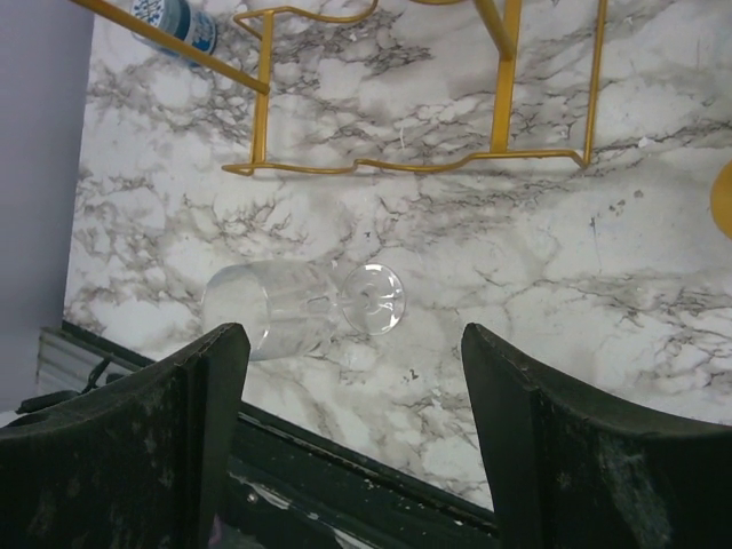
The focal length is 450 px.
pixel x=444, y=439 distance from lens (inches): 15.6
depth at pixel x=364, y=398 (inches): 17.1
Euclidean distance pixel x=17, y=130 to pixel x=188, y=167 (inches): 12.0
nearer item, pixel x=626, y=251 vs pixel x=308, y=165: pixel x=626, y=251
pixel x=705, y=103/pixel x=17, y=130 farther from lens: pixel x=17, y=130
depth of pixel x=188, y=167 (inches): 21.8
